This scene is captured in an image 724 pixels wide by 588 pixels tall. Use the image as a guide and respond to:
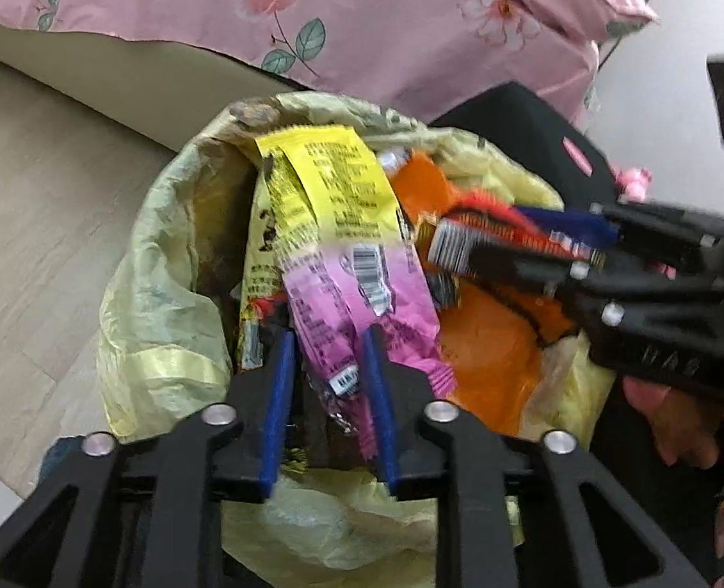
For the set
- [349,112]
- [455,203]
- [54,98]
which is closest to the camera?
[455,203]

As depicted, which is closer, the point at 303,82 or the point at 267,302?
the point at 267,302

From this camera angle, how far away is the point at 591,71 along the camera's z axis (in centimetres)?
41.1

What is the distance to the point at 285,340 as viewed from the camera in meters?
0.110

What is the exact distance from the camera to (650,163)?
1.169 metres

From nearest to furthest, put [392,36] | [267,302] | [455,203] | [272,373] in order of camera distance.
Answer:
1. [272,373]
2. [267,302]
3. [455,203]
4. [392,36]

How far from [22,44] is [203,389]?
3.500 feet

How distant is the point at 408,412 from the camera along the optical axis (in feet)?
0.286

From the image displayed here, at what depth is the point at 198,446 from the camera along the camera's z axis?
68 millimetres

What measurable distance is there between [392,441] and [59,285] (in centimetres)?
68.7

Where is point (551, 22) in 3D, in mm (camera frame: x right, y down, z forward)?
(257, -334, 373)

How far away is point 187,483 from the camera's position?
59 millimetres

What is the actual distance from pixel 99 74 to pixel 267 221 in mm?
775

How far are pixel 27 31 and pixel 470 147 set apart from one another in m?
1.008

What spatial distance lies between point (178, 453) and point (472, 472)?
0.055 meters

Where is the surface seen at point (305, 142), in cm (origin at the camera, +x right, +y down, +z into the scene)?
(-2.2, -6.0, 14.6)

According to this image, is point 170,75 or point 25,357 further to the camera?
point 170,75

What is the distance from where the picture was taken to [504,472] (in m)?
0.071

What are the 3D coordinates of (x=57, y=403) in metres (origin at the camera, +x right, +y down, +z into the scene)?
(-0.453, 0.186, 0.451)

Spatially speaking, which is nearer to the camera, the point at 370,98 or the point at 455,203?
the point at 455,203

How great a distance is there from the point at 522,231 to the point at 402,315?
0.069 metres

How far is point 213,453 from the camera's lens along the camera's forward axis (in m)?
0.071

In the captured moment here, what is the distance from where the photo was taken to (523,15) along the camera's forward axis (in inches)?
14.69
